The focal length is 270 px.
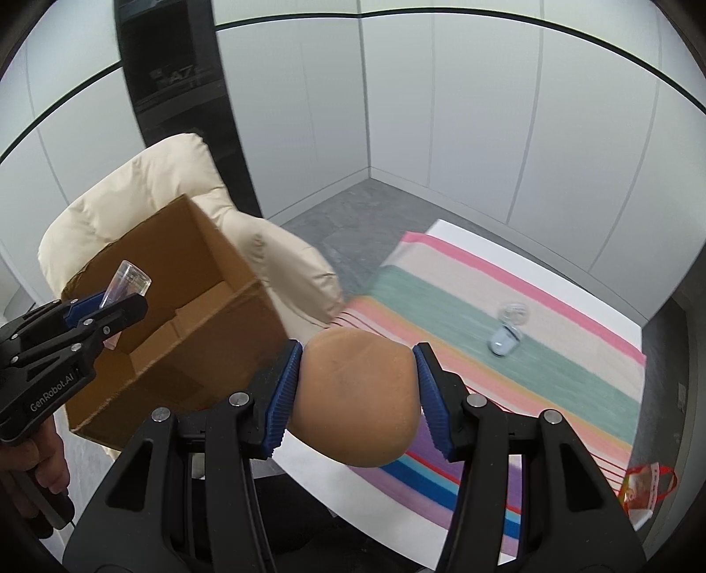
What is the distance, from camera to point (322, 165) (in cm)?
135.2

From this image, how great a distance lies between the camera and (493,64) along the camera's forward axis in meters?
0.702

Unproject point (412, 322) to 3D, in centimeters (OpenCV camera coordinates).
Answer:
(8.9, 6.8, 40.2)

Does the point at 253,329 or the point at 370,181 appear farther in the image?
the point at 370,181

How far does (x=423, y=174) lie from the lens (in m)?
1.343

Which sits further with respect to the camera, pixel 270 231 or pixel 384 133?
pixel 384 133

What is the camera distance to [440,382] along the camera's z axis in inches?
3.46

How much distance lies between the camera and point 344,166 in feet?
4.833

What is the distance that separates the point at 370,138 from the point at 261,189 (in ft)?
2.376

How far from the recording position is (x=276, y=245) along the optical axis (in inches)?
17.58

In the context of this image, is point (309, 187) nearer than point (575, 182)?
No

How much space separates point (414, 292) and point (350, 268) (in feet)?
2.321

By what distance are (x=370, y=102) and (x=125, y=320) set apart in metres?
1.537

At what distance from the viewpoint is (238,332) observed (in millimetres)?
264

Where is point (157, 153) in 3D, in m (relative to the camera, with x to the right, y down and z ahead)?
(-0.458, -0.291, 0.460)

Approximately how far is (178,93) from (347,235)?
988 millimetres

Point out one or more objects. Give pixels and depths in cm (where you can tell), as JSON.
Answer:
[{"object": "red-and-orange packet", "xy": [644, 489]}, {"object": "box", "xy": [220, 282], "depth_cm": 53.2}, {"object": "white table", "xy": [562, 289], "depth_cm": 41.2}, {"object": "striped cloth", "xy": [551, 353], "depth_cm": 33.4}, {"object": "pale blue cap", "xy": [507, 331], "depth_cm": 35.7}]

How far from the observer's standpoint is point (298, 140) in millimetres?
1168
